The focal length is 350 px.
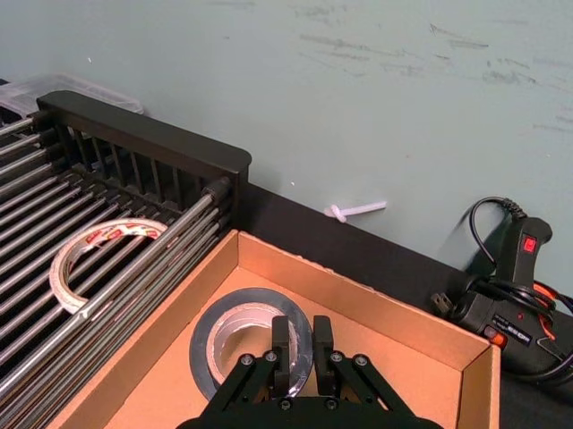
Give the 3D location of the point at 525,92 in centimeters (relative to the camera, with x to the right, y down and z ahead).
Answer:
(15.5, -8.4, 22.9)

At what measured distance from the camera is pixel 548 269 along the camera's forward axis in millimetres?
289

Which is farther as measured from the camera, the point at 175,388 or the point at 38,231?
the point at 38,231

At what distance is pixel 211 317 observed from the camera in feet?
0.598

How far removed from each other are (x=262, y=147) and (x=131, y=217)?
14.6 centimetres

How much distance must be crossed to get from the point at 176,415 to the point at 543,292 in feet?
0.854

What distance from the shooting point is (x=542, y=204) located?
0.860ft

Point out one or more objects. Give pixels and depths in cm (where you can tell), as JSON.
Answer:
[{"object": "silver tape", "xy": [235, 338]}, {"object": "red switch", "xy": [529, 244], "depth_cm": 25.0}, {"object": "brown box", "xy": [376, 304], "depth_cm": 25.0}]

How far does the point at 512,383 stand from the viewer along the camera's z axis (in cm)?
24.4

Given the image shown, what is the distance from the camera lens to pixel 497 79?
23.2 centimetres

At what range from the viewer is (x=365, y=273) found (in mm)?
310

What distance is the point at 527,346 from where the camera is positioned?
0.755ft

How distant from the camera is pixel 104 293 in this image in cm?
18.2

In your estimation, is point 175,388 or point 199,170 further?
point 199,170

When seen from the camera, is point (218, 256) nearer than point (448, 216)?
Yes

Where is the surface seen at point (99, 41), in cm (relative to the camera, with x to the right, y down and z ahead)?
(-21.6, -20.4, 39.9)

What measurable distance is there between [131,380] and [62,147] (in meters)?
0.248

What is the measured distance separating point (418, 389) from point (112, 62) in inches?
17.86
